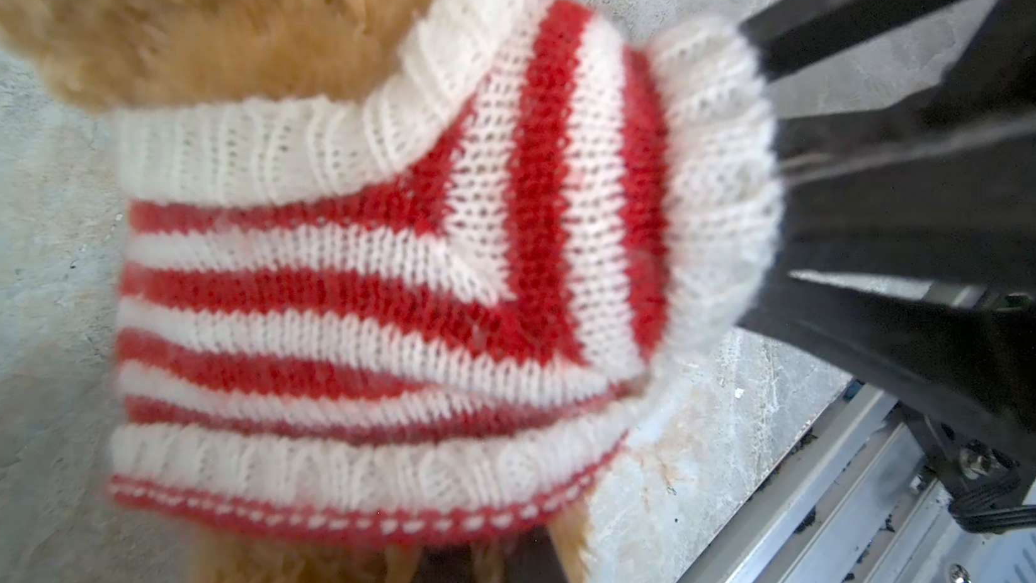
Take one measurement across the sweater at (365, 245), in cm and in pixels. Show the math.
True span ≈ 10.8 cm
Opposite edges: (126, 245), (772, 246)
Span in the image = √((772 - 126)² + (246 - 245)²) = 646 px
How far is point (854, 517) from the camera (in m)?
0.201
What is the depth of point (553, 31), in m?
0.060
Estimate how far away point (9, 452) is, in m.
0.124
